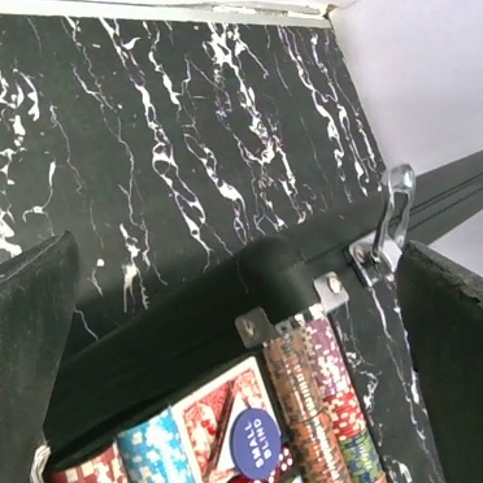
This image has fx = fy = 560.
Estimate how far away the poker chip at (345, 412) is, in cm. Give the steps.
True span ≈ 3.8 cm
Endpoints: (338, 393), (354, 436)
Apparent span = sqrt((354 - 338)^2 + (436 - 393)^2) = 46 px
Distance = focal length * true span / apparent span = 560 * 3.8 / 46 = 46.3 cm
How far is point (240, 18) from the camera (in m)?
0.626
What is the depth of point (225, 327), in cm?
18.5
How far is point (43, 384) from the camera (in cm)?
12.1
